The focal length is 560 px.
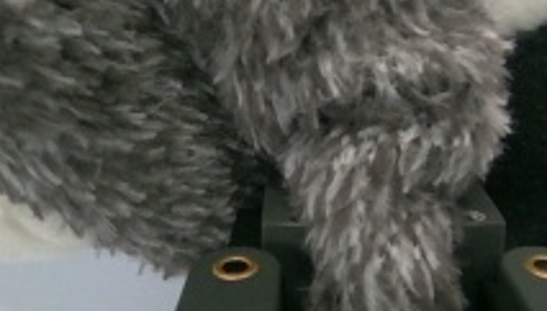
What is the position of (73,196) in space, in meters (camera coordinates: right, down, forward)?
(-0.030, 0.006, 0.088)

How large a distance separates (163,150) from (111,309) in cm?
12.9

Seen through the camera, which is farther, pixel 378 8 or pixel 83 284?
pixel 83 284

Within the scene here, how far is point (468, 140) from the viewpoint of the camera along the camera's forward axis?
0.251 ft

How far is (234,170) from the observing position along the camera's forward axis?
92mm

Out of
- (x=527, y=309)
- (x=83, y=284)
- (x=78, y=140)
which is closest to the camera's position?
(x=527, y=309)

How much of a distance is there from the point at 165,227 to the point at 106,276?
12.4 centimetres

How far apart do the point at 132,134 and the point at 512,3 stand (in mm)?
71

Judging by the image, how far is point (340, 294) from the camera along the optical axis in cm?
7.2

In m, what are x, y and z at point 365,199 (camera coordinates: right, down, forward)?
(0.012, 0.006, 0.074)

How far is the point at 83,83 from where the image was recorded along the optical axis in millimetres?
82

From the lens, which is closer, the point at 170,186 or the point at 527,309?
the point at 527,309

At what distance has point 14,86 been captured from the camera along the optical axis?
79 mm

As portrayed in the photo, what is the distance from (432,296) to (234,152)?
3.9 centimetres

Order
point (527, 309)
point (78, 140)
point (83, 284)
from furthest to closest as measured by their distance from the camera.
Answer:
point (83, 284) > point (78, 140) > point (527, 309)

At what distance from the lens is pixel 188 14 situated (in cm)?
7.9

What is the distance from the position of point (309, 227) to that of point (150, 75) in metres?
0.033

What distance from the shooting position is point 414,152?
7.5cm

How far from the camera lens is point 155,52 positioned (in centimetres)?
8.4

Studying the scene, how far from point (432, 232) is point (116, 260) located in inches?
6.20

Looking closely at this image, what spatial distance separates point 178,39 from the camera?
3.29 inches

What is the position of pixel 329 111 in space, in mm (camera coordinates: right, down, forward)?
(8, -6, 77)
